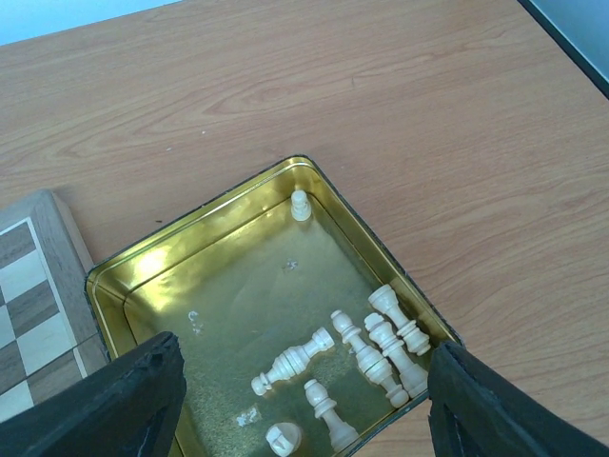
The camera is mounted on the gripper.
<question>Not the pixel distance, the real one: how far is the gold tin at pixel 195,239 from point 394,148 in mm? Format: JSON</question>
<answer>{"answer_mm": 183}</answer>
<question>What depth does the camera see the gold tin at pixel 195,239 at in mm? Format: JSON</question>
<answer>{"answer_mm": 272}</answer>
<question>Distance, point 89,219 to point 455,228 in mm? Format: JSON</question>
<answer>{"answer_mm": 299}</answer>
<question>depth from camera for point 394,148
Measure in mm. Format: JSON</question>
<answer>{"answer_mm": 323}</answer>
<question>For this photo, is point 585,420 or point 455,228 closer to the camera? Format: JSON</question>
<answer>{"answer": "point 585,420"}</answer>
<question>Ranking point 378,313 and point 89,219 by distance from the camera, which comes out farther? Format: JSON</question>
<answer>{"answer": "point 89,219"}</answer>
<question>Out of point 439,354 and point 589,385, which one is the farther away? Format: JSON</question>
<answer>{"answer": "point 589,385"}</answer>
